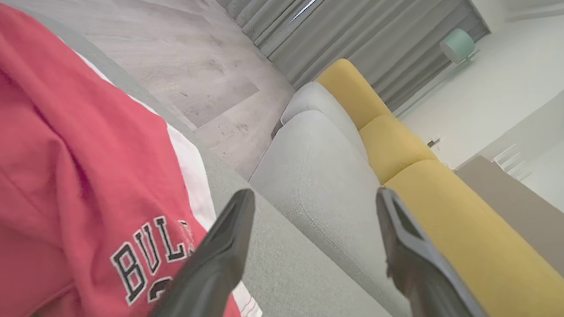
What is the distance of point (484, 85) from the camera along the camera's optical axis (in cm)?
237.8

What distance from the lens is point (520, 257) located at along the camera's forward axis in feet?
2.589

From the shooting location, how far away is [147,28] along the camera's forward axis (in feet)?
5.007

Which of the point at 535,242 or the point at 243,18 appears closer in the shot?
the point at 535,242

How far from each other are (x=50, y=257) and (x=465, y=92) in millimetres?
2974

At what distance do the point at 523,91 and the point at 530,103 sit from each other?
0.193 metres

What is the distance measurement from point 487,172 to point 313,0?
2.577 m

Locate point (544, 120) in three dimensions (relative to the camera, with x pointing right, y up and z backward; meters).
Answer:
(1.541, 0.230, -1.655)

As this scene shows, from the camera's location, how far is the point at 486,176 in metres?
1.581

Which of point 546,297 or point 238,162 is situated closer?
point 546,297

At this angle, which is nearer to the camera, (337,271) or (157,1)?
(337,271)

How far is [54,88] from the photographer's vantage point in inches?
6.39

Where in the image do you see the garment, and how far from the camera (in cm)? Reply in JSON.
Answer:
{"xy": [16, 185], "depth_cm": 12.2}

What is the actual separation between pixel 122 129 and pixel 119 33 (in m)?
1.303

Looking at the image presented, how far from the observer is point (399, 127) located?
2.181 metres

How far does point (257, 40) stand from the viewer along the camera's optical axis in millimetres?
3474

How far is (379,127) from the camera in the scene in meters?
2.412

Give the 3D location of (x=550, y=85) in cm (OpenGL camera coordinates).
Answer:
(163.2, 45.2, -171.6)
